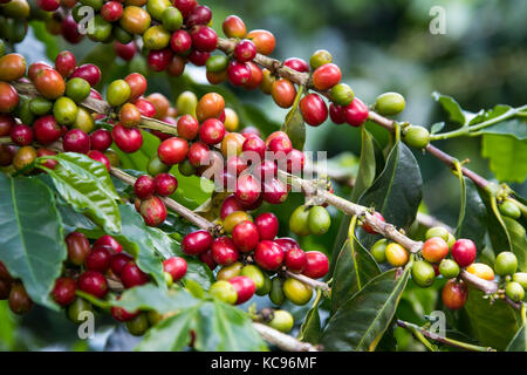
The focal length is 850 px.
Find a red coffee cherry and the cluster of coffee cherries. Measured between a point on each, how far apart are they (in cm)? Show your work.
Red coffee cherry: pixel (314, 109), depth ≈ 41.4 cm
Cluster of coffee cherries: pixel (254, 258), depth ≈ 37.8 cm
Difference across the image ≈ 7.5 cm
Depth difference = 41.4 − 37.8 = 3.6 cm
Straight-line distance = √(difference across the image² + depth difference²) = √(7.5² + 3.6²) = 8.3 cm
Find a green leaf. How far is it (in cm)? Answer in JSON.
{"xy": [365, 314], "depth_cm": 36.2}
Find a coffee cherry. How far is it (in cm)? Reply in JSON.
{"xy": [389, 103], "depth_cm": 42.6}
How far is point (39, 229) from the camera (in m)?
0.336
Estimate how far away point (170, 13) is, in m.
0.404
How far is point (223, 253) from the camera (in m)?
0.372
